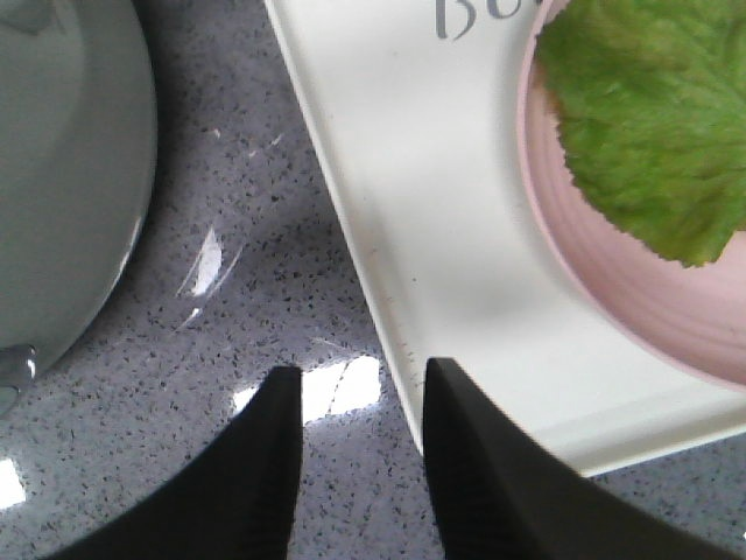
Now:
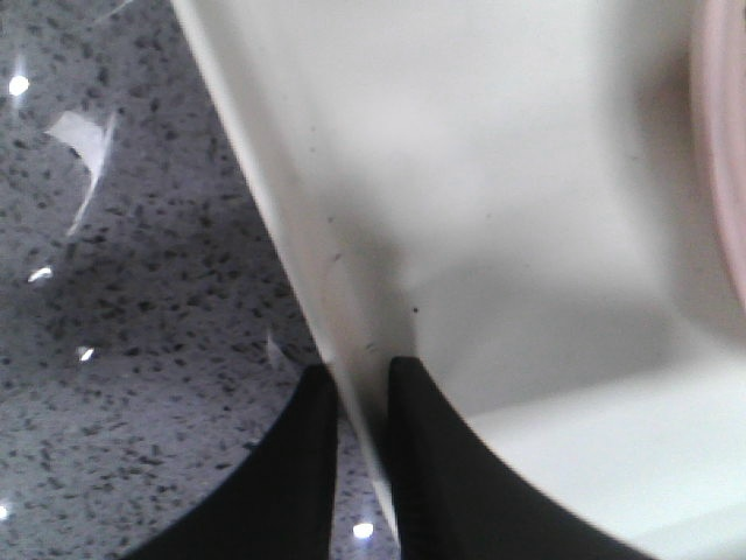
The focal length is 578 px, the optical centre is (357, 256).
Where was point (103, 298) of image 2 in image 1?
[276, 269]
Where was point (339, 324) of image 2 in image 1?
[393, 287]
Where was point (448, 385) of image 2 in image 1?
[451, 325]
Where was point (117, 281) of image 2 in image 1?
[284, 261]
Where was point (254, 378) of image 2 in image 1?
[348, 317]
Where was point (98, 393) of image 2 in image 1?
[267, 322]
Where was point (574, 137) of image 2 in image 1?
[510, 194]
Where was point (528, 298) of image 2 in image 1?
[493, 276]
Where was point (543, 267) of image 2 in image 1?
[500, 260]
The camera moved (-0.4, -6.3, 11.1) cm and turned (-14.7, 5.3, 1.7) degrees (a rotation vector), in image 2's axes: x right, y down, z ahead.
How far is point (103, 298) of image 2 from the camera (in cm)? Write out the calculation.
In image 1: (276, 269)
Lens distortion: small
Without the rotation = (276, 269) rotated by (14.7, -5.3, -1.7) degrees = (215, 120)
Parallax in y = 120 - 298 = -178 px
Pixels from centre = 120 - 256 = -136 px
Depth = (focal length × move down - pixels from centre × move ahead) / parallax = (578 × (-6.3) - (-136) × 11.1) / (-178) = (-3641.4 - (-1509.6)) / (-178) = -2131.8 / (-178) = 12.0 cm
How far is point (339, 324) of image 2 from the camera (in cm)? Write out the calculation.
In image 1: (393, 287)
Lens distortion: small
Without the rotation = (393, 287) rotated by (14.7, -5.3, -1.7) degrees = (338, 137)
Parallax in y = 137 - 324 = -187 px
Pixels from centre = 137 - 256 = -119 px
Depth = (focal length × move down - pixels from centre × move ahead) / parallax = (578 × (-6.3) - (-119) × 11.1) / (-187) = (-3641.4 - (-1320.9)) / (-187) = -2320.5 / (-187) = 12.4 cm
